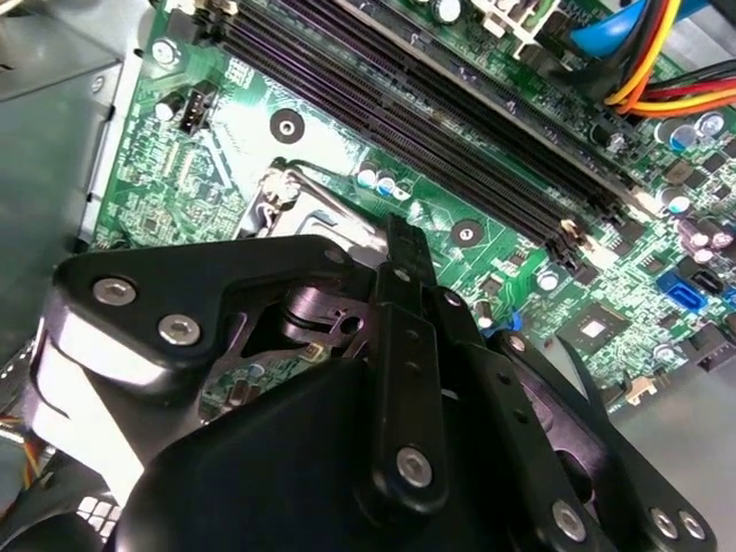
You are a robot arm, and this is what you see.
Out of the point at 47,490 and the point at 439,398, which one is the farther away? Answer: the point at 47,490
Out of the point at 618,261 and the point at 596,71, which one is the farther away? Answer: the point at 618,261
Out of the point at 536,50 and the point at 384,224, which one is the farther away? Answer: the point at 384,224
Tell me the distance from the camera to the point at 395,533. Answer: 6.1 centimeters
Straight-line distance, the point at 439,398 to the point at 536,50? Answer: 9.9 centimeters
